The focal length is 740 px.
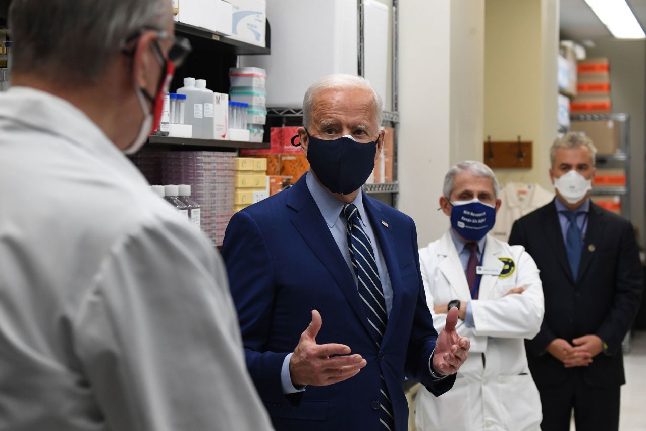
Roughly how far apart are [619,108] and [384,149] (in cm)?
821

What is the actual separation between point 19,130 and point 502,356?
8.18 feet

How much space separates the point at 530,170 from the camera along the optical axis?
663 centimetres

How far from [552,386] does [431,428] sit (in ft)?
2.83

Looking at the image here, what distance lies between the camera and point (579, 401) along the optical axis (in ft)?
11.5

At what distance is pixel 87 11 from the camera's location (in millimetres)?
869

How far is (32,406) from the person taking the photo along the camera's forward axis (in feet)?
2.59

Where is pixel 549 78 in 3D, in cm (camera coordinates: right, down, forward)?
(212, -129, 695)

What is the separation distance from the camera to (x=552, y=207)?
3.78m

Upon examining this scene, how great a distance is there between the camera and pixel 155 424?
0.80m

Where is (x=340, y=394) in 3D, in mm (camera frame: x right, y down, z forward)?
(45, 461, 1908)

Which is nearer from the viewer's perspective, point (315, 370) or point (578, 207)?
point (315, 370)

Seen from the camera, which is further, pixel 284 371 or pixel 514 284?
pixel 514 284

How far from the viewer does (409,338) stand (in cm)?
208

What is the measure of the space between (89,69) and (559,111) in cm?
846

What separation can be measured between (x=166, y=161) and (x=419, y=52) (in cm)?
213

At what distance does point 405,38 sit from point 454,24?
0.32 metres

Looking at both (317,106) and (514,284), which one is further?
(514,284)

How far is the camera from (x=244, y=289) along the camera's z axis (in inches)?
74.2

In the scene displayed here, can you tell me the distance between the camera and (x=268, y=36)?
3.65 meters

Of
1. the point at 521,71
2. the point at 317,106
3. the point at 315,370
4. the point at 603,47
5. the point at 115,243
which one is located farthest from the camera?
the point at 603,47

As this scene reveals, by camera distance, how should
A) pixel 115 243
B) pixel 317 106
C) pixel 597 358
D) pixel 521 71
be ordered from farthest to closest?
pixel 521 71
pixel 597 358
pixel 317 106
pixel 115 243

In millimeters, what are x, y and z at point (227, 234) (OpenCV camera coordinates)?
(-254, 50, 1972)
